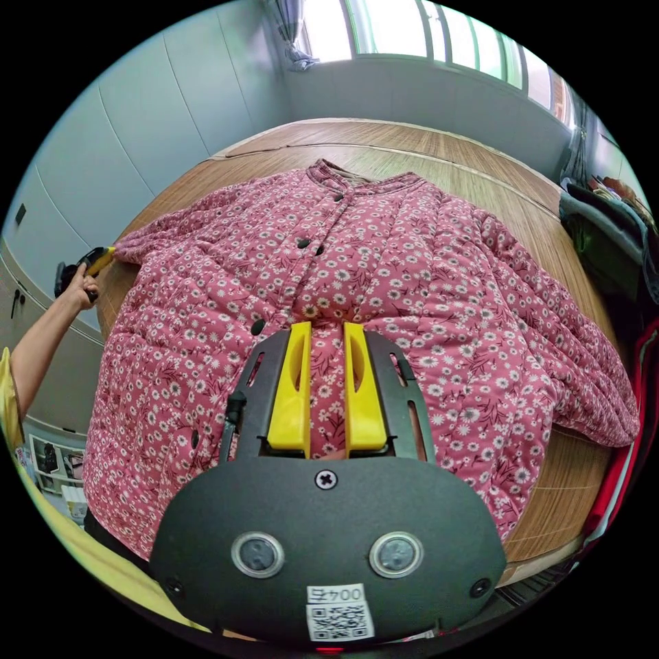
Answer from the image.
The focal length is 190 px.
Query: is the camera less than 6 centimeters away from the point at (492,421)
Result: No
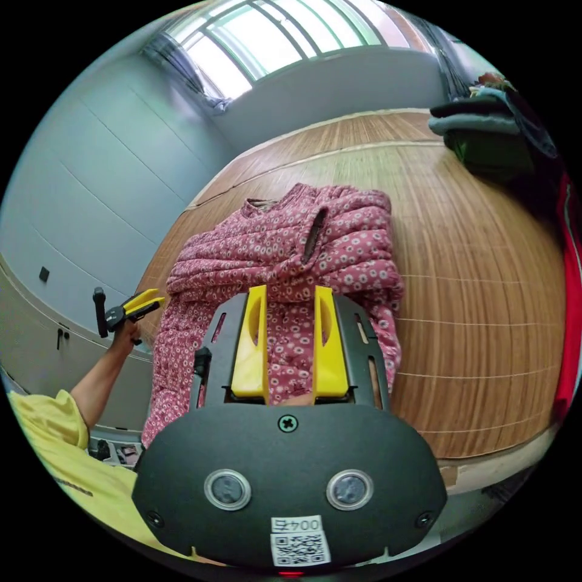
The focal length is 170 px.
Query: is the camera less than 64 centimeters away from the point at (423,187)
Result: Yes
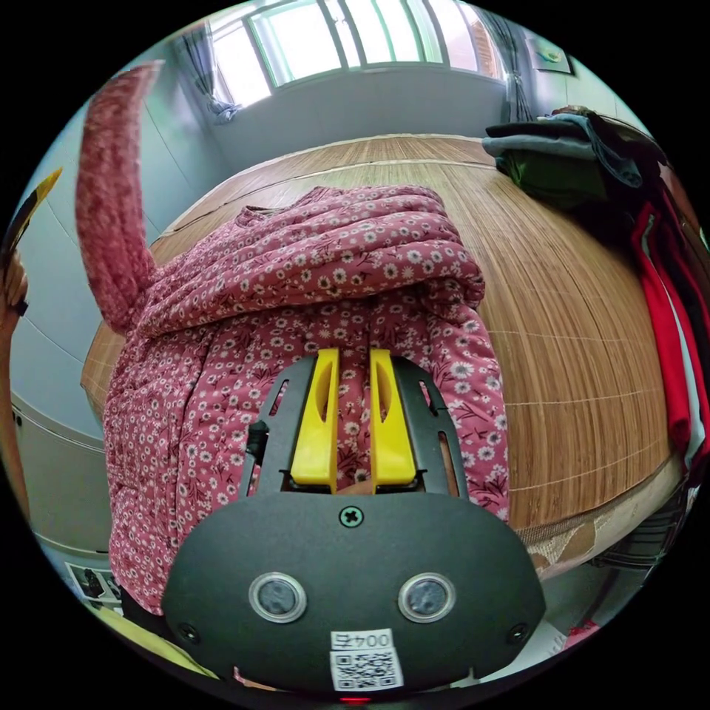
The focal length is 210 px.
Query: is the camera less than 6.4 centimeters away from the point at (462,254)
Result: No
